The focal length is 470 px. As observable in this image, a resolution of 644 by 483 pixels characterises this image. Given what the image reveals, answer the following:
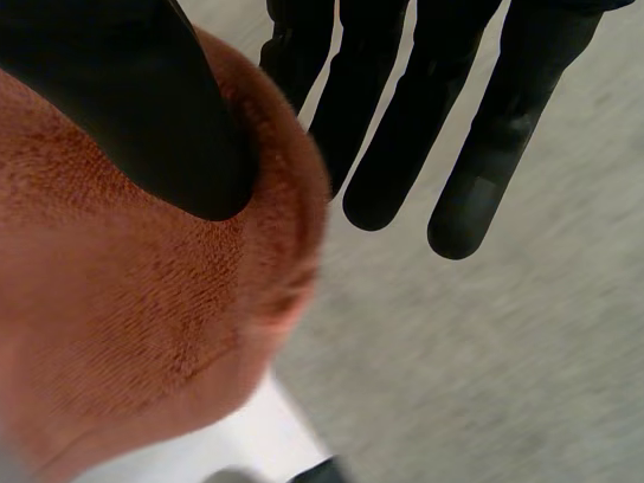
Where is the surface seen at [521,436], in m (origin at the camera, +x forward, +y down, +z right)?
(0.658, 0.274, 0.280)

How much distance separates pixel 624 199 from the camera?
1.955 feet

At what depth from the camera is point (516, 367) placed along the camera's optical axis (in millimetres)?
649

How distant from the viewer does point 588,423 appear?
2.079 ft

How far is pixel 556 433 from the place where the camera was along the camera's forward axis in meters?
0.646

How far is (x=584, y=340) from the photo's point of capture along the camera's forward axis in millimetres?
625

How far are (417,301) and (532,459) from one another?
273 mm

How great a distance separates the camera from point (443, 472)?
0.691 metres

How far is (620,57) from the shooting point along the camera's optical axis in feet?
1.903

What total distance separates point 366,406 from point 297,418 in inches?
4.20

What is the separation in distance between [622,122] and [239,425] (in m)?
0.609

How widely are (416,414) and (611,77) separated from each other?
522 mm

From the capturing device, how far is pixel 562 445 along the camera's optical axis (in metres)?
0.645

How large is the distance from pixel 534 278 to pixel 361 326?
24.7 cm

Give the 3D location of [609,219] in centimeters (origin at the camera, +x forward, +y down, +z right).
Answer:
(60.3, -2.8, 36.7)

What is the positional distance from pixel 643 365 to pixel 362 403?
0.378 metres

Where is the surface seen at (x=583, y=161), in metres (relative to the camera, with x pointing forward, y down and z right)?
(0.602, -0.102, 0.334)

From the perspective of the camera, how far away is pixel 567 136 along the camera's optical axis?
60.3 cm
